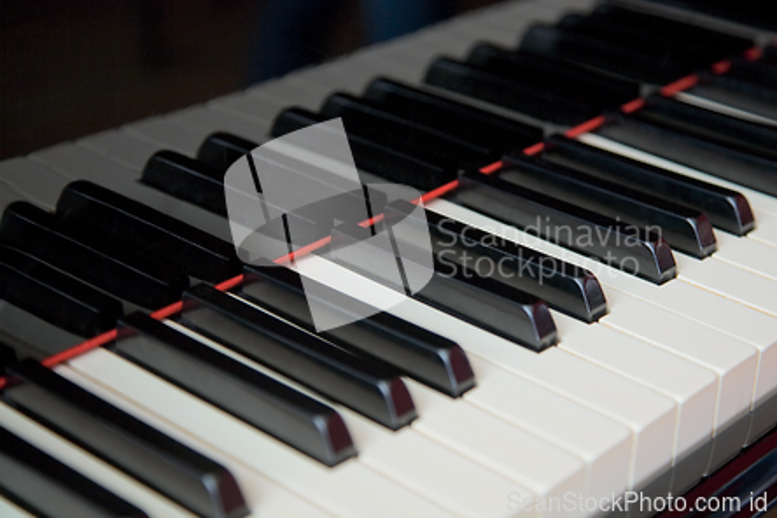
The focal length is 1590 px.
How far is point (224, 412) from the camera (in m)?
0.501
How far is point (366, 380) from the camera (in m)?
0.495
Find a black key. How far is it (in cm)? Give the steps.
Position in the image: (235, 389)
Opposite edges: (119, 326), (354, 452)
Size in pixels = √((354 − 119)² + (452 − 326)²) = 267 px
True size ≈ 8.4 cm
Distance = focal length × true size / size in pixels = 1590 × 8.4 / 267 = 50.0 cm
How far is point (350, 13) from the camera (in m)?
0.610
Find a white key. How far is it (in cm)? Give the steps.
Position in the image: (536, 368)
Opposite edges: (301, 259), (672, 438)
Size in pixels = √((672 − 301)² + (438 − 259)²) = 412 px
True size ≈ 13.4 cm
Distance = focal length × true size / size in pixels = 1590 × 13.4 / 412 = 51.7 cm
